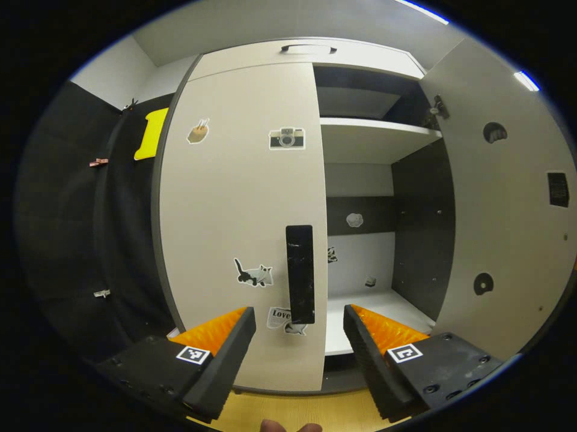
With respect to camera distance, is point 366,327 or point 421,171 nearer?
point 366,327

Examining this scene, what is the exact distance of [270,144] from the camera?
254mm

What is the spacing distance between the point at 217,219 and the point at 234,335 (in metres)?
0.19

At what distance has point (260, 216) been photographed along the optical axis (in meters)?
0.25

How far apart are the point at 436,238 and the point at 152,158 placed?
1.02 metres

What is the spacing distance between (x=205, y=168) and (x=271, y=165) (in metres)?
0.10

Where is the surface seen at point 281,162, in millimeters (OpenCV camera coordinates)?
(-10, -82, 253)

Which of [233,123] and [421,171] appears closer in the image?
[233,123]

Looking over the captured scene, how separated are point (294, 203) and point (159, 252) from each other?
23.8cm

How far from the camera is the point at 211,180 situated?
257mm

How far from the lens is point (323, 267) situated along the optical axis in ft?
0.81

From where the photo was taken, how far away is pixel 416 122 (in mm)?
315

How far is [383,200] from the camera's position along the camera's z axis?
21.04 inches

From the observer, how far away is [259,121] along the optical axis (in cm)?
25.6

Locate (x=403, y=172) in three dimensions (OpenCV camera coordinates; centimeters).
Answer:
(31.2, -13.7, 44.5)

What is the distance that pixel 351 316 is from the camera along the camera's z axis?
122 mm

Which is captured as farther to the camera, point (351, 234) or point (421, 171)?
point (351, 234)

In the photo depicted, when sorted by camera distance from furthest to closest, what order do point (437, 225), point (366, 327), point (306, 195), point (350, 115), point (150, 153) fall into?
point (150, 153) → point (350, 115) → point (437, 225) → point (306, 195) → point (366, 327)

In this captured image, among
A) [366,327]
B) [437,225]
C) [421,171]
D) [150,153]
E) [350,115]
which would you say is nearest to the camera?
[366,327]

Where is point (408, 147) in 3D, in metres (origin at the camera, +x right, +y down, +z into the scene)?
(0.268, -0.179, 0.348)

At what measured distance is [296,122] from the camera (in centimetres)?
25.3

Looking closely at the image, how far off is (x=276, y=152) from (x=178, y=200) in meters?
0.17

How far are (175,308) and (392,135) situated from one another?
1.785 ft
